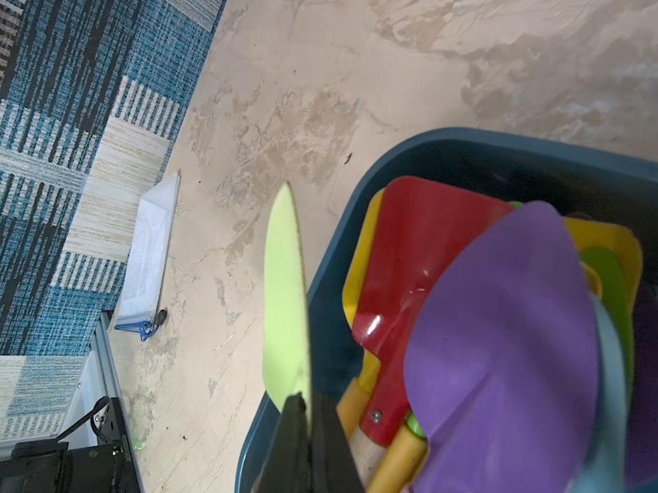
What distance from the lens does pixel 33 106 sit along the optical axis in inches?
19.87

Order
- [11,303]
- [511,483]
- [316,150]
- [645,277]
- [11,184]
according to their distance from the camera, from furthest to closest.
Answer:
[11,303], [11,184], [316,150], [645,277], [511,483]

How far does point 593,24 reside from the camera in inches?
7.35

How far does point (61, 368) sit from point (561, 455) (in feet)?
2.872

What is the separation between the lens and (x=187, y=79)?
631 mm

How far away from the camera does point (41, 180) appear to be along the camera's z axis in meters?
0.548

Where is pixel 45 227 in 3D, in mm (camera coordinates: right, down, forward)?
(-515, -33, 576)

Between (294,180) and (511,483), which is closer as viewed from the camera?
(511,483)

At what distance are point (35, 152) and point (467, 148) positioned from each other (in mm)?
679

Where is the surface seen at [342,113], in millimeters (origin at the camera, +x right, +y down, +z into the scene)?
(12, -115, 306)

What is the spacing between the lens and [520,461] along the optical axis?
0.119m

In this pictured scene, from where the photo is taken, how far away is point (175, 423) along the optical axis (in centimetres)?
40.1

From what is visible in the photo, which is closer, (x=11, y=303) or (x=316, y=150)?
(x=316, y=150)

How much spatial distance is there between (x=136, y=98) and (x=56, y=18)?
0.151 metres

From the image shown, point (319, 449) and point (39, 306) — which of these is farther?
point (39, 306)

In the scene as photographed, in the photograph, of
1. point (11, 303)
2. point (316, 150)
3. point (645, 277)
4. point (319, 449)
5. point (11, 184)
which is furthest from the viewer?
point (11, 303)

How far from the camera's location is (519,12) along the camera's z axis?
8.44 inches

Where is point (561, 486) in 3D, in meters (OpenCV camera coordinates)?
(0.069, 0.066, 0.109)

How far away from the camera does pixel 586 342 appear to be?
106 mm

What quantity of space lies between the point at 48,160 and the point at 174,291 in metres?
0.337

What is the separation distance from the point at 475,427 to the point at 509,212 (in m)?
0.078

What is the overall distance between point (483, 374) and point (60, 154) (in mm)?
700

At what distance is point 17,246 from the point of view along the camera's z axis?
56.2 cm
